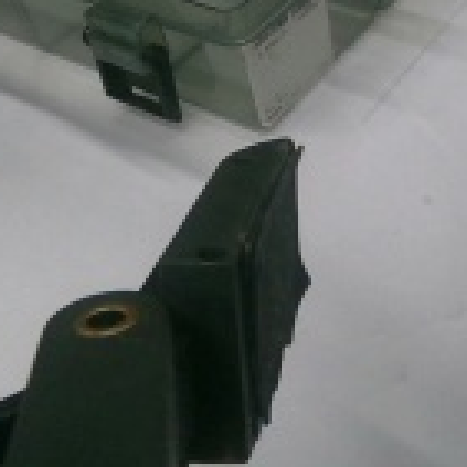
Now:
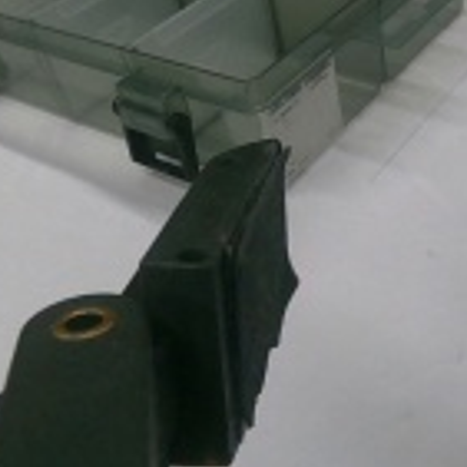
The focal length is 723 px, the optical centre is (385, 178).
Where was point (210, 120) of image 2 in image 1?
[189, 52]
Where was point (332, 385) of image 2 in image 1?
[324, 344]
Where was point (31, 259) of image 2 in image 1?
[1, 203]
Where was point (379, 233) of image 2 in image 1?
[373, 177]
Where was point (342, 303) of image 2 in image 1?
[334, 253]
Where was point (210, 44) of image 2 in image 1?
out of view
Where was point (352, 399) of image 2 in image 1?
[345, 358]
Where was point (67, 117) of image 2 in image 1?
[37, 46]
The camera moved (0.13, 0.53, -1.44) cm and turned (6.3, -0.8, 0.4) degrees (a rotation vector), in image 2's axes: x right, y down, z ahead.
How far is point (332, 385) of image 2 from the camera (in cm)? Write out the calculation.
Same point in image 1: (324, 344)
Lens distortion: small
Corrected for the turn = (324, 344) rotated by (-6.3, 0.8, -0.4) degrees = (334, 430)
Disparity in y = 430 - 385 = 45 px
Pixels from centre = 430 - 178 = 252 px
Depth = (focal length × move down - pixels from centre × move ahead) / disparity = (723 × 0.53 - 252 × (-1.44)) / 45 = (383.19 - (-362.88)) / 45 = 746.07 / 45 = 16.6 cm
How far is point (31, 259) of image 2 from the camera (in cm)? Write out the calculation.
Same point in image 1: (1, 203)
Lens distortion: small
Corrected for the turn = (1, 203) rotated by (-6.3, 0.8, -0.4) degrees = (11, 285)
Disparity in y = 285 - 259 = 26 px
Pixels from centre = 285 - 178 = 107 px
Depth = (focal length × move down - pixels from centre × move ahead) / disparity = (723 × 0.53 - 107 × (-1.44)) / 26 = (383.19 - (-154.08)) / 26 = 537.27 / 26 = 20.7 cm
